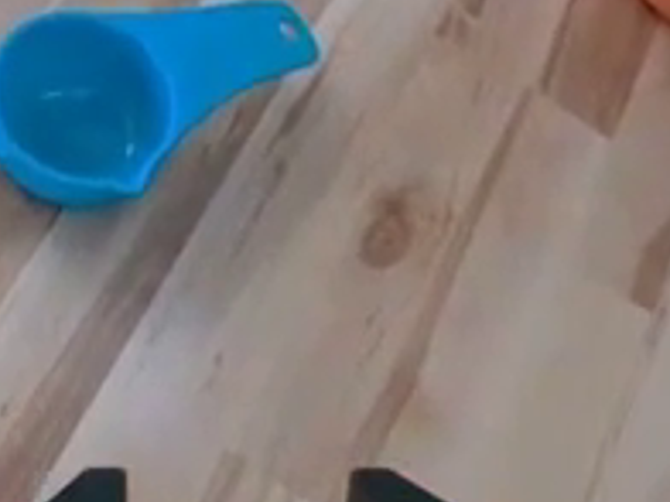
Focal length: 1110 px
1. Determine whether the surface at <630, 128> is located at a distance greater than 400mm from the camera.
Yes
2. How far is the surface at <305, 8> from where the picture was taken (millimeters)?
463mm
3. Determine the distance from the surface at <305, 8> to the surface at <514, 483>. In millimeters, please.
205mm
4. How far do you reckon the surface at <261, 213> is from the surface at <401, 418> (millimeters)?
92mm
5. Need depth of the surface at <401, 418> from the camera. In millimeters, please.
411mm
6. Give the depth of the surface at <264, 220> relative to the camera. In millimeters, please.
419mm
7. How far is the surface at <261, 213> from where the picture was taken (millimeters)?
420mm
